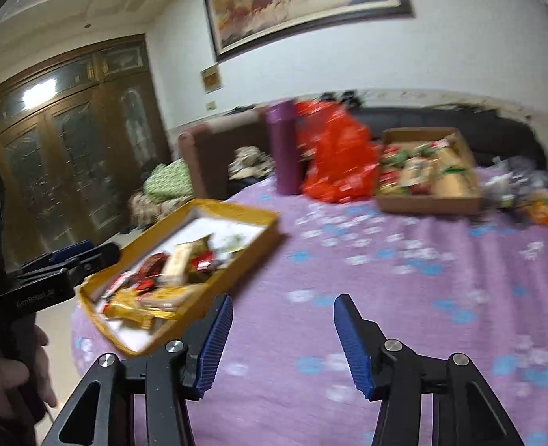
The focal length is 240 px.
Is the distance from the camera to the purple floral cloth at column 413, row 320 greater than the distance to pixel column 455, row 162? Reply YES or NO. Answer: NO
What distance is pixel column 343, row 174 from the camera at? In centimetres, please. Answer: Maybe 48.4 cm.
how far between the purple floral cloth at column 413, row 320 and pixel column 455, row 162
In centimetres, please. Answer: Roughly 37.7 cm in a straight line.
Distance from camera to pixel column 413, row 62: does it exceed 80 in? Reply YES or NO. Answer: NO
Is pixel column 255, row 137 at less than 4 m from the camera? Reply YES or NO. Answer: YES
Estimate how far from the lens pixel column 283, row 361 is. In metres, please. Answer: Pixel column 283, row 361 sits about 0.215 m away.
